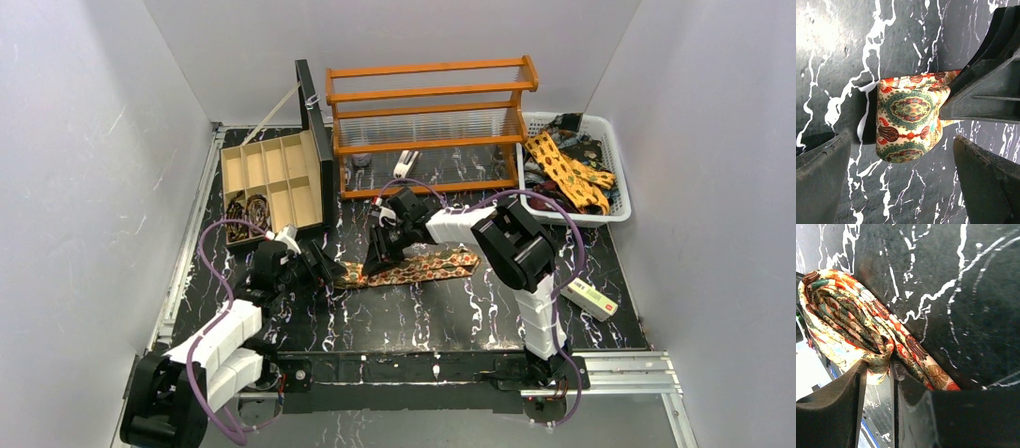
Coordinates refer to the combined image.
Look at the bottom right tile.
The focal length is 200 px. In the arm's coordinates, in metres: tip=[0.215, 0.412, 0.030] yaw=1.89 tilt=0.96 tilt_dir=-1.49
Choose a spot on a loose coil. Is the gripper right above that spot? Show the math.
Loose coil: pixel (849, 322)
Spot straight below the gripper: (877, 361)
Offset right in the image ≈ -0.029 m
Offset up in the image ≈ 0.022 m
Image right, in the arm's axes = (cos(yaw), sin(yaw)) = (cos(1.89), sin(1.89)) = (-0.314, 0.949)
Image up, in the arm's axes = (-sin(yaw), cos(yaw)) = (-0.949, -0.314)
Move = offset right × image right + offset up × image up = -0.029 × (-0.314, 0.949) + 0.022 × (-0.949, -0.314) = (-0.012, -0.034) m
Target = tip + move = (0.215, 0.412) + (-0.012, -0.034) = (0.203, 0.378) m
Distance to move = √((-0.012)² + (-0.034)²) = 0.036 m
Lined up (within 0.02 m)? 0.036 ≥ 0.02, so no
